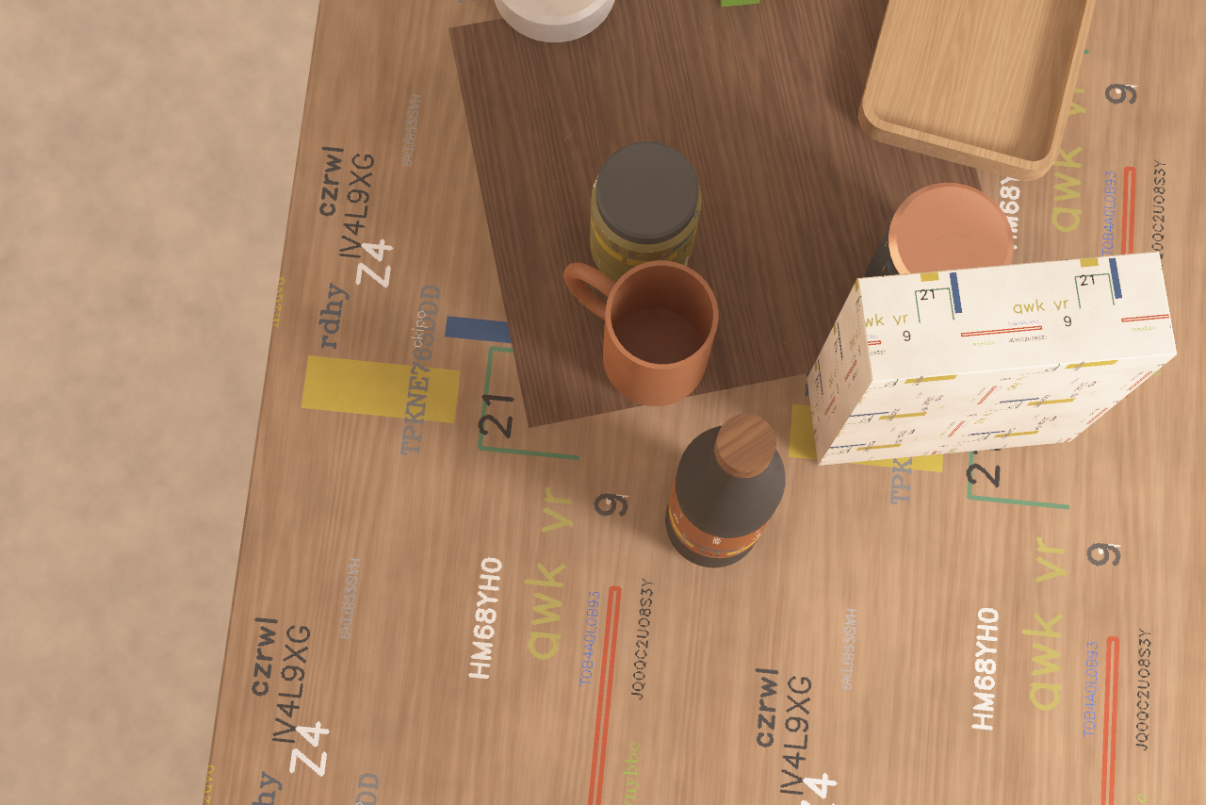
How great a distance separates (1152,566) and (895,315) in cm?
30.8

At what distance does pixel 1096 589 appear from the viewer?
3.830ft

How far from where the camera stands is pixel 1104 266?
3.240ft

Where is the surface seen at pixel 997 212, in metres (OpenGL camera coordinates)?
(0.232, 0.112, -1.107)

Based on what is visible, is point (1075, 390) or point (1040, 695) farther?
point (1040, 695)

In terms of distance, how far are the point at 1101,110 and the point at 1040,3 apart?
8.4 cm

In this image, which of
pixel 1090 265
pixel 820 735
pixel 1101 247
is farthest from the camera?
pixel 1101 247

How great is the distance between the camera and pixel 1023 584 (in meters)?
1.167

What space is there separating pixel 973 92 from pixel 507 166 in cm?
31.1

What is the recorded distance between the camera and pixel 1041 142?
1231mm

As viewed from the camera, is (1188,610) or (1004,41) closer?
(1188,610)

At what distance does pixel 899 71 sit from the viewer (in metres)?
1.241

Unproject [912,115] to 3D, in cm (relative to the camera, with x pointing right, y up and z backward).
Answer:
(20.3, 18.9, -123.4)

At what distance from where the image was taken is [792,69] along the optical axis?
4.081 feet

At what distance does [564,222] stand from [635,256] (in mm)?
99

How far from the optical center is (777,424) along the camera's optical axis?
1.188 m

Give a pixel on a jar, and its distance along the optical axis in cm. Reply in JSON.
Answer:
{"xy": [643, 208], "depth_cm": 110.8}

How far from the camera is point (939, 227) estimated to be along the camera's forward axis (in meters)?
1.104

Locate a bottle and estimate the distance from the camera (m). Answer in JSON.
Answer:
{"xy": [725, 491], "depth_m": 0.999}
